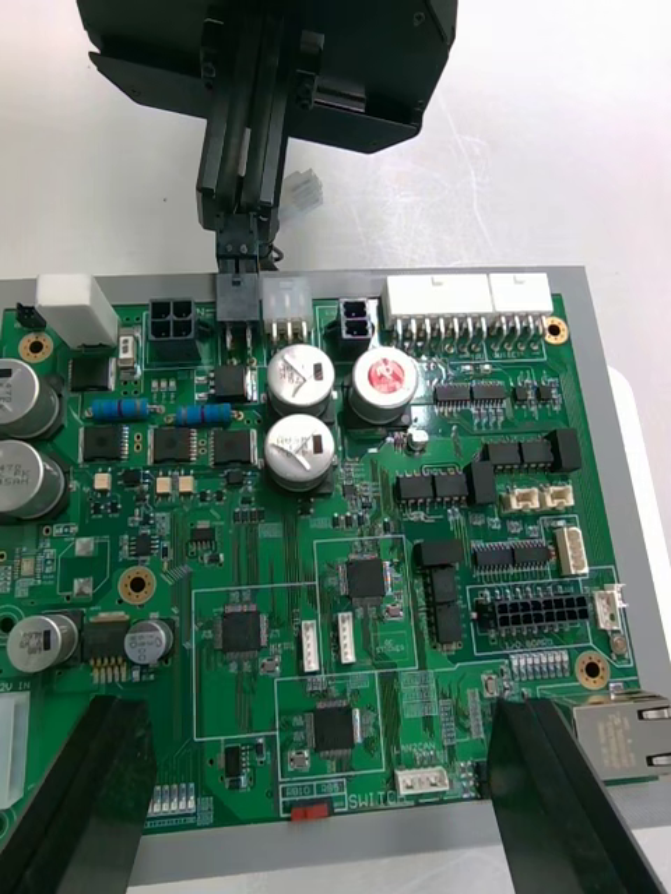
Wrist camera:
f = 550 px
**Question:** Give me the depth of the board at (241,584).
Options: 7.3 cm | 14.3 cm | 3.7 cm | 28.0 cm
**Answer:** 14.3 cm

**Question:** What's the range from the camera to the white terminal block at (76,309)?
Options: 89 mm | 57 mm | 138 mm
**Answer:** 138 mm

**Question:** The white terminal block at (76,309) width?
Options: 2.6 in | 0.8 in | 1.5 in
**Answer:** 0.8 in

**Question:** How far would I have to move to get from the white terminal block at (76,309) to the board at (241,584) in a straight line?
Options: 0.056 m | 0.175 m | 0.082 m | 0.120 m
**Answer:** 0.082 m

